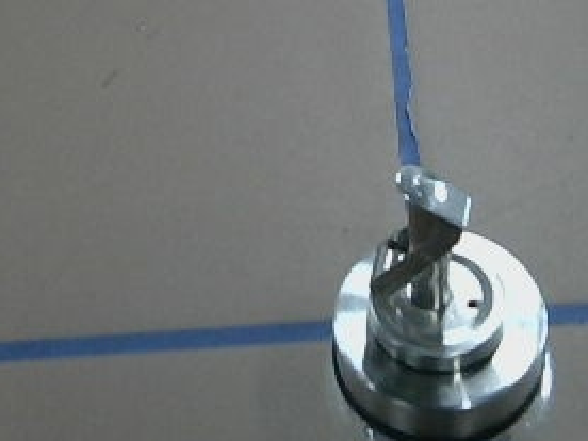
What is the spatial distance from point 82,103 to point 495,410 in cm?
35.7

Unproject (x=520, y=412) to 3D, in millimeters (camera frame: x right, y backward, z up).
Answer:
(53, -232, -45)

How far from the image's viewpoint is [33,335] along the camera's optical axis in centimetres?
44.0

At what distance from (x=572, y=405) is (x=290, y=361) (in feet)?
0.382

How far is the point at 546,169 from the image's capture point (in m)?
0.472

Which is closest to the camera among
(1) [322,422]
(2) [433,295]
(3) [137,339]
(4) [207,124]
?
(2) [433,295]

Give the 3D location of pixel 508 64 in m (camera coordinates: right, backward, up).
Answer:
(0.115, -0.518, 0.083)

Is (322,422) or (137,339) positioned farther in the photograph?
(137,339)

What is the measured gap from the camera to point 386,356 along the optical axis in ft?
0.749

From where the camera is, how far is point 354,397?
0.235m

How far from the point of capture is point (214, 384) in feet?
1.369

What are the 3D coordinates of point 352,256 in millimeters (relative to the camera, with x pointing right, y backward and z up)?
(27, -451, -16)

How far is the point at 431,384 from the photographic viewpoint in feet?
0.735

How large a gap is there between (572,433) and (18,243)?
263 millimetres

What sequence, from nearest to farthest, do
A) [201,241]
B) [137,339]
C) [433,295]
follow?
[433,295], [137,339], [201,241]

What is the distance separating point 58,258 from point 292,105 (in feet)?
0.464

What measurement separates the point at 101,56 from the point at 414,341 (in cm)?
37.2

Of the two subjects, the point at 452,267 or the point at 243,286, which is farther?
the point at 243,286

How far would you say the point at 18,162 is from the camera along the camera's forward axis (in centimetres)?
50.4

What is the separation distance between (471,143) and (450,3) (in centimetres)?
11.0

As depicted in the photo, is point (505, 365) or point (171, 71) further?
point (171, 71)

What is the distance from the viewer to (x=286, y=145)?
0.496m

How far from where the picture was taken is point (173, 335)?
0.434 metres
